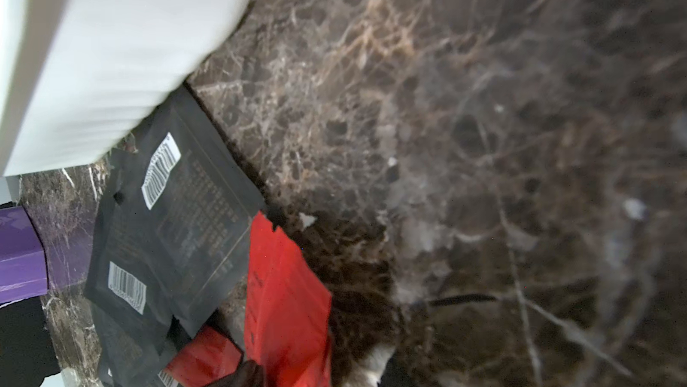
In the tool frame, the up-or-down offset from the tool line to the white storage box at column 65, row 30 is 0.092m up.
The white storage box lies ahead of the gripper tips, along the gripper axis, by 0.015m.
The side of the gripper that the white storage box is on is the left.
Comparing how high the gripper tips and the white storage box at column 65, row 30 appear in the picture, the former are lower.
